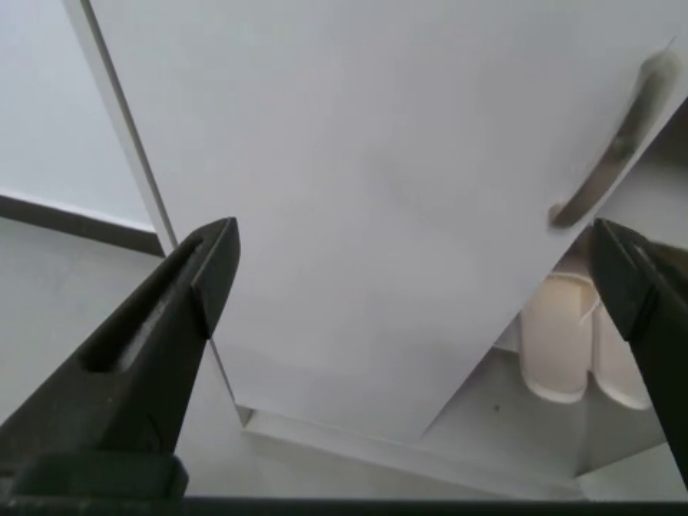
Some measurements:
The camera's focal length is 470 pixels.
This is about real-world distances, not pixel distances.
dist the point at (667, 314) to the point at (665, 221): 281 millimeters
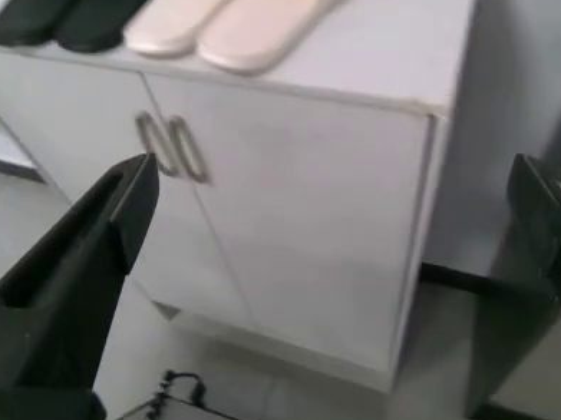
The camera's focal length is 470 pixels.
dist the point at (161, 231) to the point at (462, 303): 572 millimeters
